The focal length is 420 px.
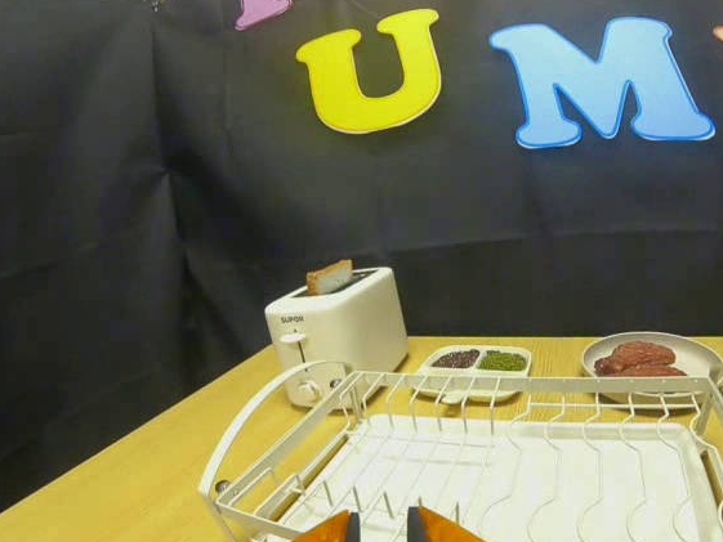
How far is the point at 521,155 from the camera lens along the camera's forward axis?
2.211ft

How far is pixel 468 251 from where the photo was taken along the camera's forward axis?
74.2 centimetres

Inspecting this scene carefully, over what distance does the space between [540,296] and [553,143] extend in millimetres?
311

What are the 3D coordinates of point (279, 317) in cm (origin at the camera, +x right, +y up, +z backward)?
(-10.3, -6.4, -51.7)

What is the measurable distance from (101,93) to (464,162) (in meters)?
0.91

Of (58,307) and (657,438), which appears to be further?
(58,307)

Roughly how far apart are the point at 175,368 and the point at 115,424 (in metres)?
0.23

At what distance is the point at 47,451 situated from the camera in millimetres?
632

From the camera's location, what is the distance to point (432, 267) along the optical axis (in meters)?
0.77

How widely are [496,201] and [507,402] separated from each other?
405 millimetres

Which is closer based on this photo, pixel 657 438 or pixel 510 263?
pixel 657 438

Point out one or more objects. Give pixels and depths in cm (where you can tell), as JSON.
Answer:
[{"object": "white toaster", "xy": [335, 325], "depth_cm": 50.4}, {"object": "white wire dish rack", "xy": [496, 485]}, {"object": "small two-part dish", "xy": [477, 363], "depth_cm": 58.0}]

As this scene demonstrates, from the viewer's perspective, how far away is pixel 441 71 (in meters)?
0.71

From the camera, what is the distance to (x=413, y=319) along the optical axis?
80.6 centimetres

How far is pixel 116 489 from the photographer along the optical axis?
0.38 metres

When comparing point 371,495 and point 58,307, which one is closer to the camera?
point 371,495

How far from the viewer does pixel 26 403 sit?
62.6 cm

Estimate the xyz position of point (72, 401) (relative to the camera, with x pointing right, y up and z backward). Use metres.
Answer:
(-0.635, -0.284, -0.721)
